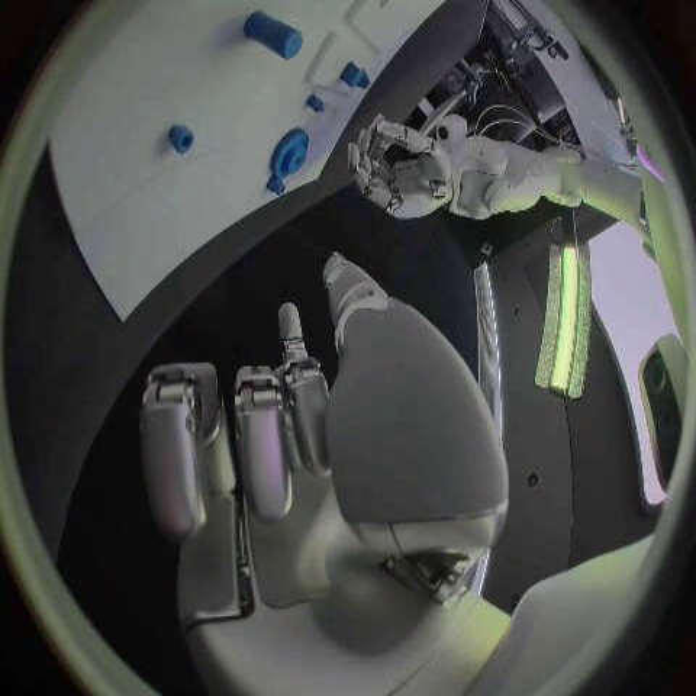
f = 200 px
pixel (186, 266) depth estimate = 8.1 in.
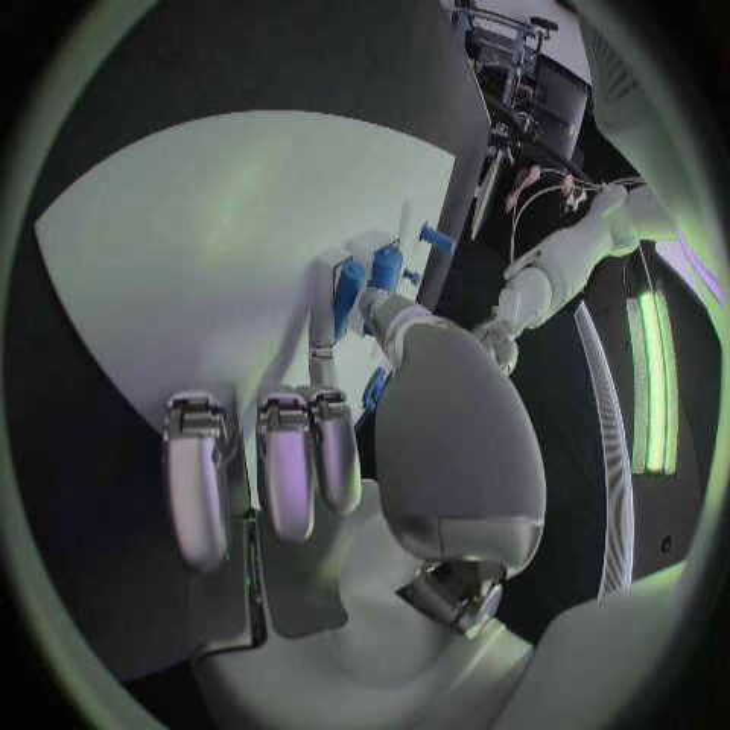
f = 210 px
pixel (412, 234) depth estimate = 8.2 in.
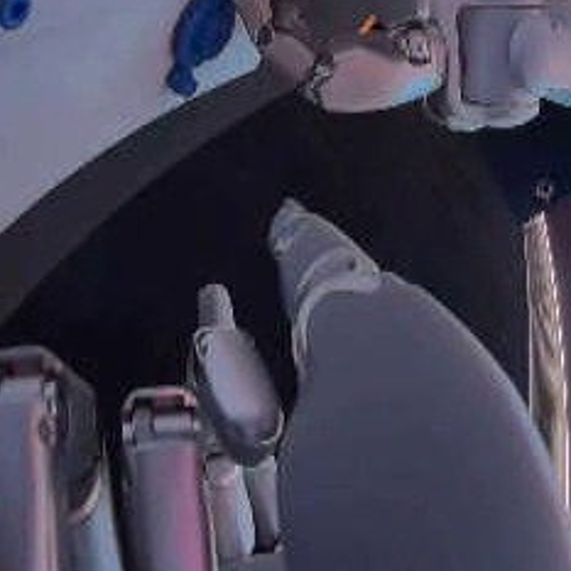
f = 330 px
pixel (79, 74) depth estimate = 6.5 in.
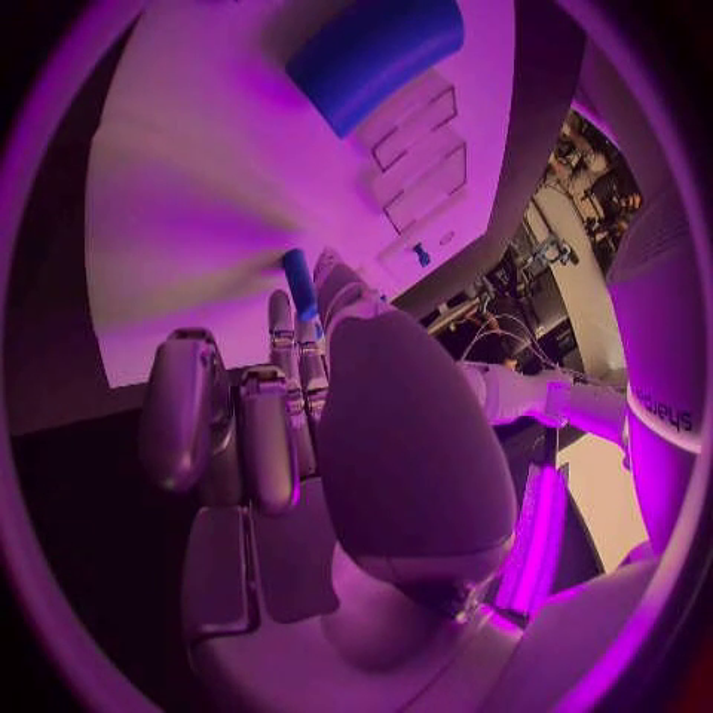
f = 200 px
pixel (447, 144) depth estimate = 3.5 in.
